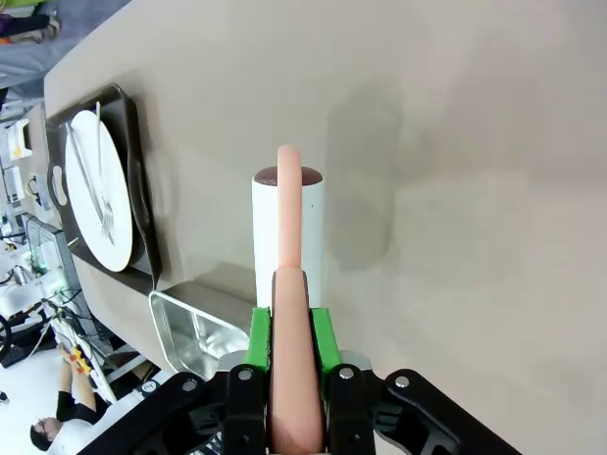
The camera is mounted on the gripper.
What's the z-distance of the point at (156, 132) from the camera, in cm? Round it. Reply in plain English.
About 38 cm.

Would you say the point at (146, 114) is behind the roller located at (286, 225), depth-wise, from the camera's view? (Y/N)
Y

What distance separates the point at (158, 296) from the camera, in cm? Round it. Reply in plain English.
I'd say 40 cm.

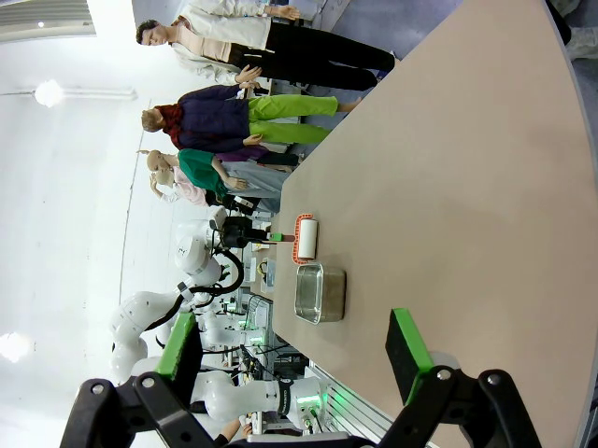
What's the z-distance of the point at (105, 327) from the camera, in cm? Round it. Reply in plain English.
About 386 cm.

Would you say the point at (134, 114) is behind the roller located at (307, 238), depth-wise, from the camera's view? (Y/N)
Y

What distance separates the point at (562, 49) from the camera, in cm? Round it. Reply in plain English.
I'd say 23 cm.

